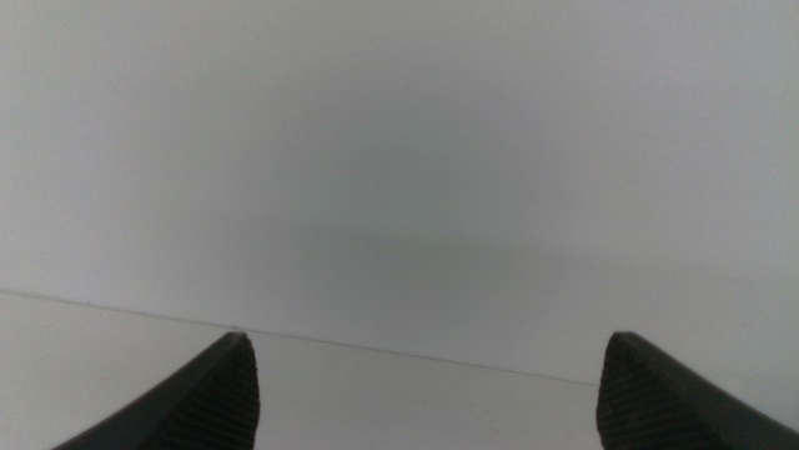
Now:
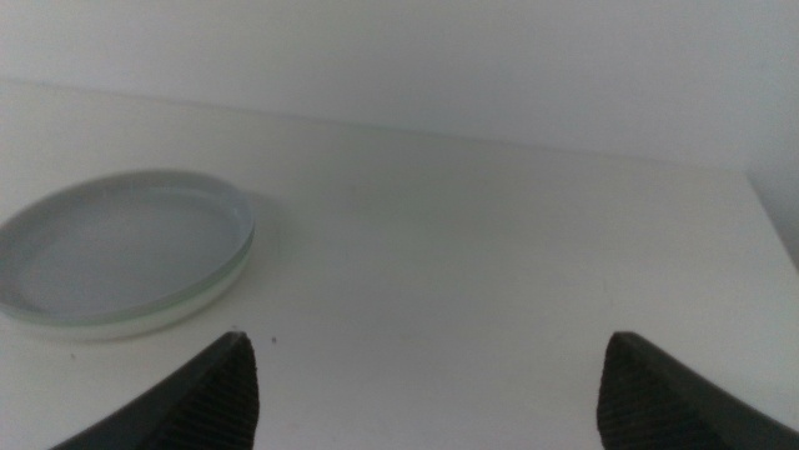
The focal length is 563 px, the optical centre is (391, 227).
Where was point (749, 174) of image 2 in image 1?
hidden
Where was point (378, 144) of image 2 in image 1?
[399, 381]
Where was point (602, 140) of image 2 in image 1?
hidden
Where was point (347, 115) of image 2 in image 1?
[369, 346]
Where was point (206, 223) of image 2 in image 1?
out of view
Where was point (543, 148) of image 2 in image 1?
[552, 380]
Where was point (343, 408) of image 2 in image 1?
out of view
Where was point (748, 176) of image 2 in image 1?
hidden
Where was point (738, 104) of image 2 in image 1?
[729, 357]
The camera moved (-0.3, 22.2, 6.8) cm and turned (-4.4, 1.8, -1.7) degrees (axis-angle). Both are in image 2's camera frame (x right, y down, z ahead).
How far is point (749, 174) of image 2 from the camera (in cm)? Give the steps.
In image 1: hidden, so can't triangulate
Depth by eye ≈ 58.9 cm
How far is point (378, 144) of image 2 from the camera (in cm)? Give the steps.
In image 1: (399, 381)
Lens distortion: small
With the camera's turn undone = (399, 381) rotated by (4.4, -1.8, 1.7) degrees = (377, 335)
Parallax in y = 335 − 144 = 191 px
Pixels from centre = 335 − 227 = 108 px
Depth = (focal length × move down − pixels from centre × move ahead) ÷ parallax = (563 × 22.2 − 108 × 6.8) ÷ 191 = (12498.6 − 734.4) ÷ 191 = 11764.2 ÷ 191 = 61.6 cm
